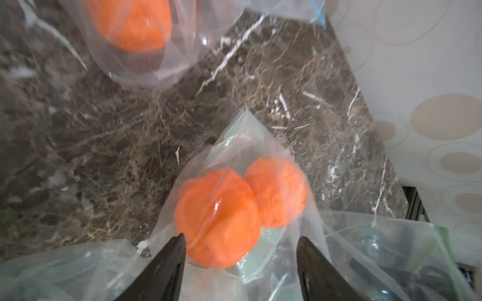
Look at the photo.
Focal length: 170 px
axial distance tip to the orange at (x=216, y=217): 3 cm
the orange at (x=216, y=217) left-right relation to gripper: left
